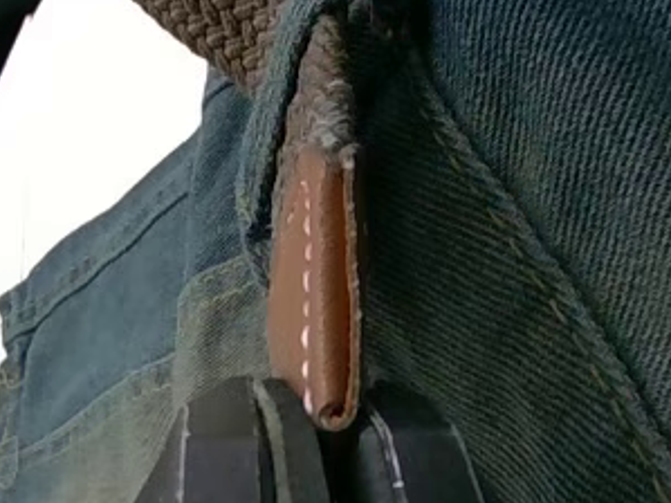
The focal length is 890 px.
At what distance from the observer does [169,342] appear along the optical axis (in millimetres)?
250

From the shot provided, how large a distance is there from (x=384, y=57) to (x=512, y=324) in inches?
1.43

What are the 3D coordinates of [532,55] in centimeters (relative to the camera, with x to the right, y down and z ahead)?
(2.3, -2.3, 11.0)

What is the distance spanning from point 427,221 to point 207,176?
0.14 meters

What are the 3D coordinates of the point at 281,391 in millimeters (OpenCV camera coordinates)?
(-5, 13, 82)

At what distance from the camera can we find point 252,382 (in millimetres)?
84

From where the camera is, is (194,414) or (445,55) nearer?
(194,414)

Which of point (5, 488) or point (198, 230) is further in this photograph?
point (5, 488)

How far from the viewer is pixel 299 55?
106 mm

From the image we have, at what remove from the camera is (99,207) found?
0.36m

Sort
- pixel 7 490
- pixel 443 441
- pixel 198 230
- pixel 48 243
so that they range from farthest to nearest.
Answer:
pixel 48 243 → pixel 7 490 → pixel 198 230 → pixel 443 441

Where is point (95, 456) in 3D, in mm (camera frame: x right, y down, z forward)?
(-76, 64, 268)

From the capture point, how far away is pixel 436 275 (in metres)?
0.11

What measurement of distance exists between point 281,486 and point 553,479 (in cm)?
4.4

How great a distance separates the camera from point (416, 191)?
11.4 cm

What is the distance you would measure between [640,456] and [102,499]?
194mm

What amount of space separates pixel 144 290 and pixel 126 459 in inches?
2.36

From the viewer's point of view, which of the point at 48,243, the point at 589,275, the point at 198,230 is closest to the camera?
the point at 589,275

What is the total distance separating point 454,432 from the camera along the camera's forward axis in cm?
7.6

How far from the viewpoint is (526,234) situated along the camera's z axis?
0.11m

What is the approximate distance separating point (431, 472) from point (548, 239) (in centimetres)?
4.5

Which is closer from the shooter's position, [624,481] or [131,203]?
[624,481]

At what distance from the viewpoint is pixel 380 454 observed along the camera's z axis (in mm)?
74
